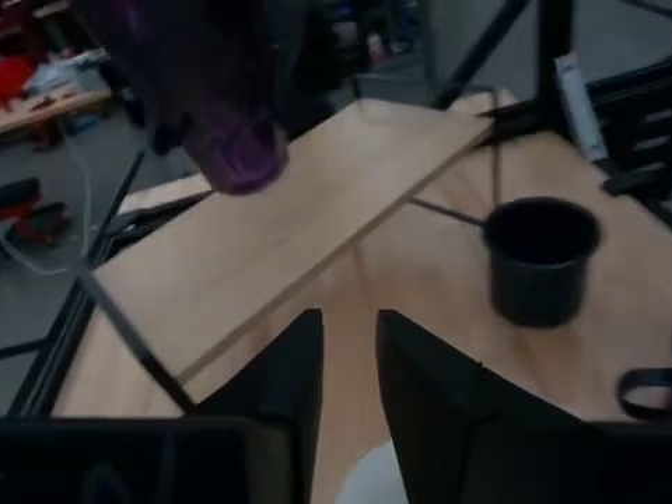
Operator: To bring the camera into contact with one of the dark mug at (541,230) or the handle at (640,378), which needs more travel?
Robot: the dark mug
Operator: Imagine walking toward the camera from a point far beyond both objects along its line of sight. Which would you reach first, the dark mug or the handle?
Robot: the dark mug
